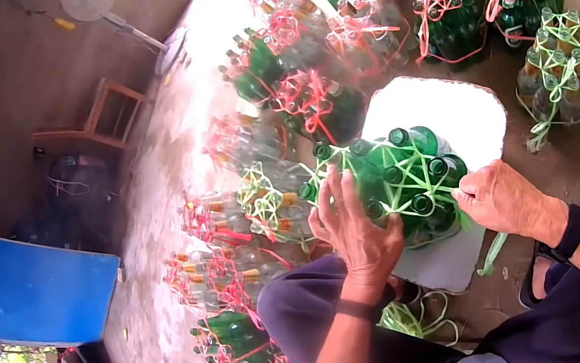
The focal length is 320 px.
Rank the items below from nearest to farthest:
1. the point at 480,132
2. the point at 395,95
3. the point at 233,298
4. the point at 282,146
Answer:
the point at 480,132 < the point at 395,95 < the point at 233,298 < the point at 282,146

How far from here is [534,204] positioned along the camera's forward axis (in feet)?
0.858

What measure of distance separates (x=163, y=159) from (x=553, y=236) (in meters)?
1.971

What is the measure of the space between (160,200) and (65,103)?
3.654 ft

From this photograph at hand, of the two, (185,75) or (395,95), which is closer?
(395,95)

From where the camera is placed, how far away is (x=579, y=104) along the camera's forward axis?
0.474 metres

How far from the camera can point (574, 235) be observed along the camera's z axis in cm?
21.8

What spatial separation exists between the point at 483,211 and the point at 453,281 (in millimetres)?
322

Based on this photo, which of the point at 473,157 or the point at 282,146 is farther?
the point at 282,146

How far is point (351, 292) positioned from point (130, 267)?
1.994 meters

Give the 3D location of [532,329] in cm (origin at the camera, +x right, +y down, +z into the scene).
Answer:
(35.2, 23.3, 33.3)

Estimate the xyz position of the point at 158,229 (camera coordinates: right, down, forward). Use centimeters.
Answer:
(-78.3, 27.4, 172.4)

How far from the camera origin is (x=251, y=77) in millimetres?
1141

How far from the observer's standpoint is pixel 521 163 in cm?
67.4

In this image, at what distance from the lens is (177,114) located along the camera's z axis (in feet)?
6.134

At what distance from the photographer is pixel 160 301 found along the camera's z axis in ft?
5.288

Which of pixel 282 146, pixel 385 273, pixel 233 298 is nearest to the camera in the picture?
pixel 385 273

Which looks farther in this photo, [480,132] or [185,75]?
[185,75]

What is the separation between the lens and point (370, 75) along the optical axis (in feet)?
2.994

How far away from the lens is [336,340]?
384 millimetres

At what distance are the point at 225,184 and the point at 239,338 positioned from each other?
0.698 metres

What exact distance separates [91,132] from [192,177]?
101.7cm

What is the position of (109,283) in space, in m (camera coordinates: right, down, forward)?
(-1.383, 0.731, 1.992)
